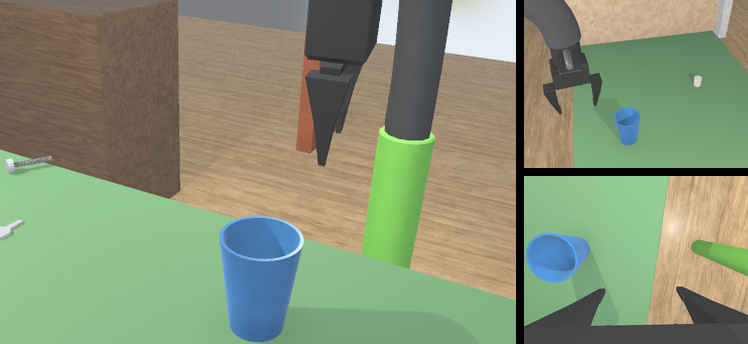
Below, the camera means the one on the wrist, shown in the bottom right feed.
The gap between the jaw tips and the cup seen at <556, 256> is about 0.175 m.
